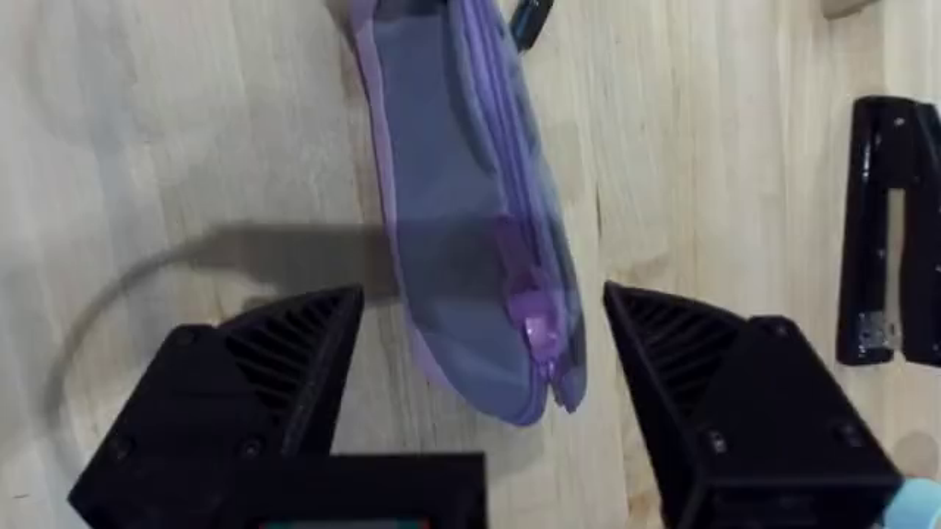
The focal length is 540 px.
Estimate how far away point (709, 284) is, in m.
0.34
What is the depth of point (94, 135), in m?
0.24
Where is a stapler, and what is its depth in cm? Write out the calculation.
Position in the image: (885, 227)
Edge pixels: (888, 96), (888, 360)
Size in the image = 360 - 96 = 264 px
True size ≈ 17.9 cm
Depth = focal length · true size / size in the image = 540 · 17.9 / 264 = 36.6 cm
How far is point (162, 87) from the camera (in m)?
0.25
